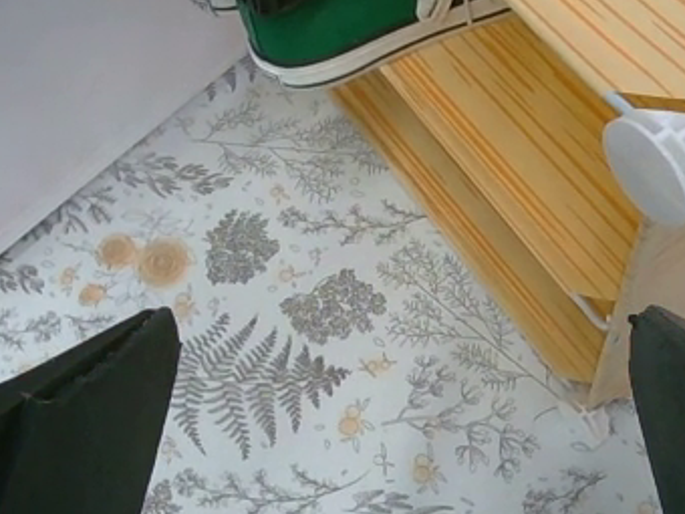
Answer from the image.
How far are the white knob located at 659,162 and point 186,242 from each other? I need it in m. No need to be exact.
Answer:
I'd say 0.45 meters.
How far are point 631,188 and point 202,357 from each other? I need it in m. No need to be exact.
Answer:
I'd say 0.40 meters.
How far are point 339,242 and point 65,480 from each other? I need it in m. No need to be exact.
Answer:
I'd say 0.48 meters.
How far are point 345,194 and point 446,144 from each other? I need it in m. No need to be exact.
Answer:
I'd say 0.18 meters.
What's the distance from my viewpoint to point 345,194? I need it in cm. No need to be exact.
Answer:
Roughly 60 centimeters.
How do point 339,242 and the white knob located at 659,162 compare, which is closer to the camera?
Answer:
It looks like the white knob located at 659,162 is nearer.
